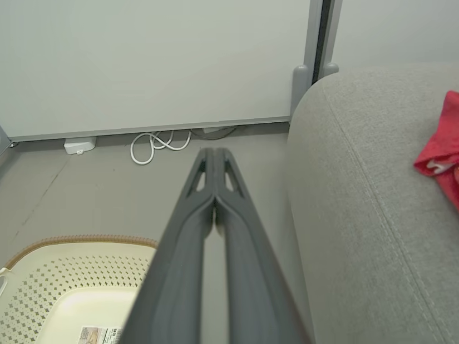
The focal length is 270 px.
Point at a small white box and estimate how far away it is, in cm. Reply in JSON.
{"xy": [81, 144], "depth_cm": 90.2}
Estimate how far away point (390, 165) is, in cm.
27.4
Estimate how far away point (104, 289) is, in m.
0.522
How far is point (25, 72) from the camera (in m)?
0.740
